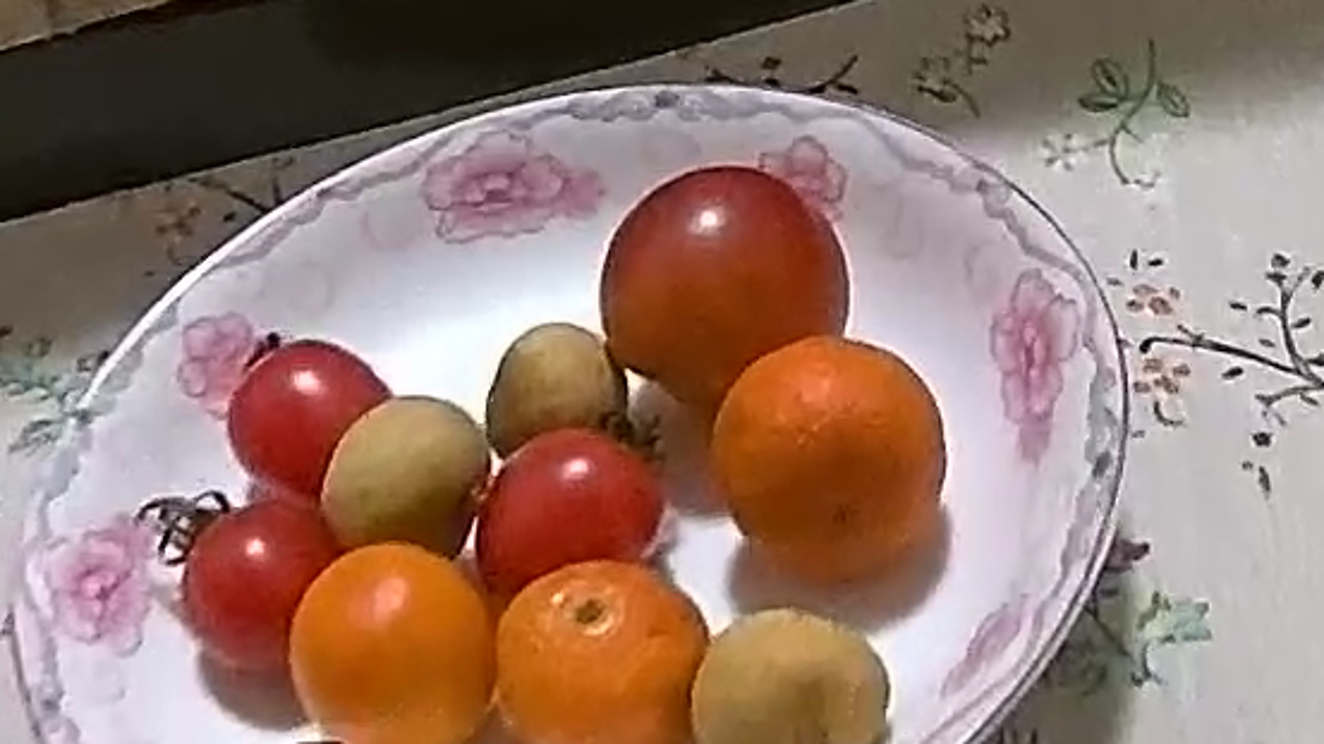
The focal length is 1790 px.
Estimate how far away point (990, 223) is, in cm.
30.0
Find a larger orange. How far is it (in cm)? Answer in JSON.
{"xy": [393, 635], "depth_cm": 26.1}
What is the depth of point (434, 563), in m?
0.27
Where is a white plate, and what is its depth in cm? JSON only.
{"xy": [446, 245], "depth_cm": 35.1}
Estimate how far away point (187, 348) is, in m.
0.33
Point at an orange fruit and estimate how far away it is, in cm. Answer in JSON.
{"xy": [831, 438], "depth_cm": 26.4}
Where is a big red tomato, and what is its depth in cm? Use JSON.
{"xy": [726, 266], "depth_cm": 29.2}
